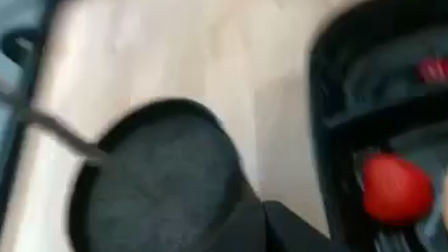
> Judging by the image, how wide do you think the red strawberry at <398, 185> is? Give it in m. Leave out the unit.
0.039
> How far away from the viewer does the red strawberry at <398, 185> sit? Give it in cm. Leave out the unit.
25.5
